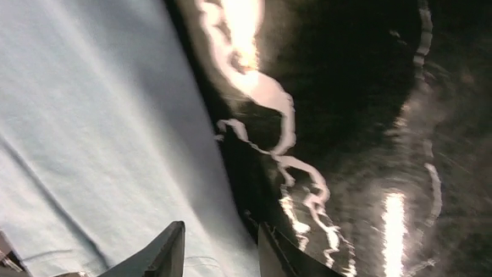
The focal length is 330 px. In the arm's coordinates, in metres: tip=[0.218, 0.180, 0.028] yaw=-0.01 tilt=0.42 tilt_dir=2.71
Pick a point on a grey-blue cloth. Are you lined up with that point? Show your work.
Grey-blue cloth: at (73, 85)
Where the gripper would land: (234, 204)
Error right in the image ~ -0.079 m
Error up in the image ~ 0.049 m
Image right, in the arm's axes = (cos(yaw), sin(yaw)) = (cos(-0.01), sin(-0.01)) = (1.000, -0.010)
Image up, in the arm's axes = (-sin(yaw), cos(yaw)) = (0.010, 1.000)
Move = error right * image right + error up * image up = -0.079 * (1.000, -0.010) + 0.049 * (0.010, 1.000) = (-0.079, 0.050) m
Goal = tip + move = (0.218, 0.180) + (-0.079, 0.050) = (0.139, 0.230) m
Distance to move = sqrt((-0.079)**2 + 0.050**2) = 0.093 m
Lined up (within 0.02 m)? 0.093 >= 0.02, so no
